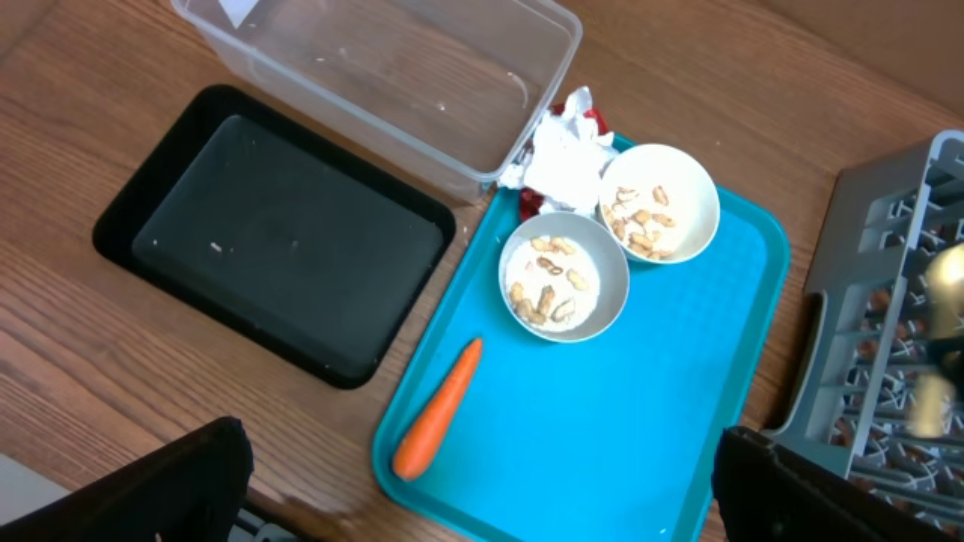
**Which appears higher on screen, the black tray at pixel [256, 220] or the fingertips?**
the black tray at pixel [256, 220]

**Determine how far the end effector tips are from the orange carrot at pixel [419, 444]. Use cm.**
about 34.5 cm

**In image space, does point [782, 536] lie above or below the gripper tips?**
below

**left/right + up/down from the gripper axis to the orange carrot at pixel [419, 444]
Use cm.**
left: 5.4 cm, down: 24.3 cm

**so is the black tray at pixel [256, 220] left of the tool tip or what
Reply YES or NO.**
YES

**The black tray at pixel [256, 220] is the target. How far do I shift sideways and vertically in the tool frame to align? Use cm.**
left: 21.6 cm, down: 8.8 cm

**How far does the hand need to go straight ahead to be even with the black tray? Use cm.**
about 36.8 cm

